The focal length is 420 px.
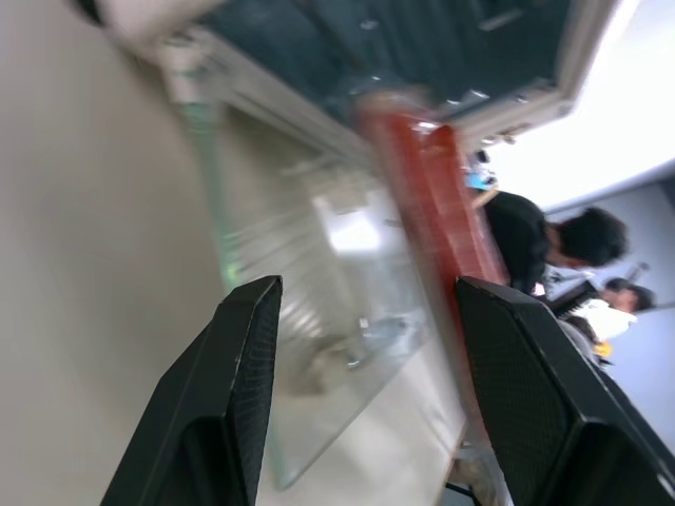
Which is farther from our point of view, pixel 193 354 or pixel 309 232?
pixel 309 232

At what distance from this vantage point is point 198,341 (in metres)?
0.07

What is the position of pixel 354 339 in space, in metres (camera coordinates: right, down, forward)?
(0.012, 0.057, 0.280)

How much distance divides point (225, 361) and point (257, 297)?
18mm

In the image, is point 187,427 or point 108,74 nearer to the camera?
point 187,427

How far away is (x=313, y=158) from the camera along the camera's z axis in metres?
0.29

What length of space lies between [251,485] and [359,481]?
201 millimetres

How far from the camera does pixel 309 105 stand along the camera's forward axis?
0.25 metres

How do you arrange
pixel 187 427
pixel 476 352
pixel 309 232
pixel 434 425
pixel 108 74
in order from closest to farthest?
1. pixel 187 427
2. pixel 476 352
3. pixel 108 74
4. pixel 309 232
5. pixel 434 425

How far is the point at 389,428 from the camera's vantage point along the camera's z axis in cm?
29.4

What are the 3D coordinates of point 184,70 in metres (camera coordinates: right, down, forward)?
(-0.058, -0.070, 0.156)

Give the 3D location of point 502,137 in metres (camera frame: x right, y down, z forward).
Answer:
(0.138, -0.098, 0.345)

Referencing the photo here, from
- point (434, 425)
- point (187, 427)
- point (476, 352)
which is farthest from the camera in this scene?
point (434, 425)

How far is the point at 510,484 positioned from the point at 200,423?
0.05 m

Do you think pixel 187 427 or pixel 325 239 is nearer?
pixel 187 427

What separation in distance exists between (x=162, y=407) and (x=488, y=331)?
0.195ft

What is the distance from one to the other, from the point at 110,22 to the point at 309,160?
144 mm

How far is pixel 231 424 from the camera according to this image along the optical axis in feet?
0.20

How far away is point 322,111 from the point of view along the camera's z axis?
0.27m

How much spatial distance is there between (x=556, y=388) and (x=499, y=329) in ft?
0.06

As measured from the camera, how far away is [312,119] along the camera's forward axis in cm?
25.9

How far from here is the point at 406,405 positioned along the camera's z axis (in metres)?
0.33

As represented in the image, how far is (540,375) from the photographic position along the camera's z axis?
0.06 metres
